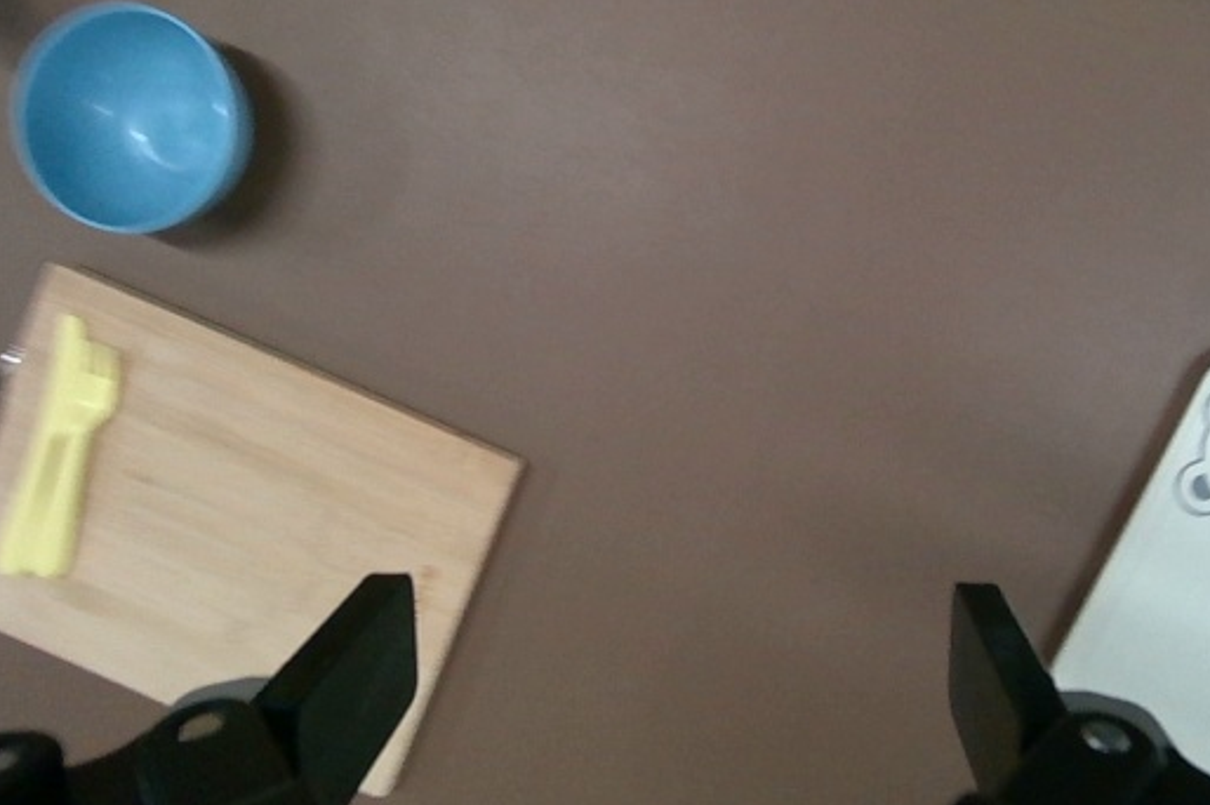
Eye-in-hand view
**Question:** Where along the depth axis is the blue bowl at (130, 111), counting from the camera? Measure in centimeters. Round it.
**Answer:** 57 centimeters

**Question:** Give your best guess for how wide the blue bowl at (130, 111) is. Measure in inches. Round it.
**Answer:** 5 inches

